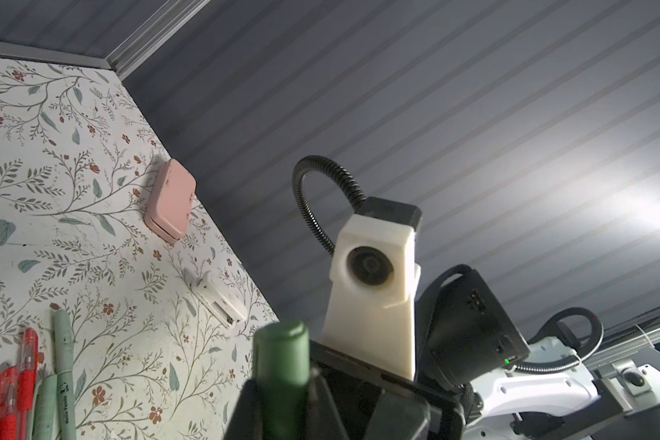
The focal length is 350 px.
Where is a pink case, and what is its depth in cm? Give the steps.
Location: (168, 209)
Edge pixels: (150, 195), (190, 207)
Size in pixels = sqrt((190 - 150)^2 + (207 - 195)^2) = 42 px
Actual size ≈ 7.3 cm
Distance = focal length * actual size / size in pixels = 350 * 7.3 / 42 = 60.8 cm
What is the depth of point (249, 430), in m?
0.075
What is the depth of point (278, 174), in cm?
75.2
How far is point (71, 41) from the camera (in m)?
0.606
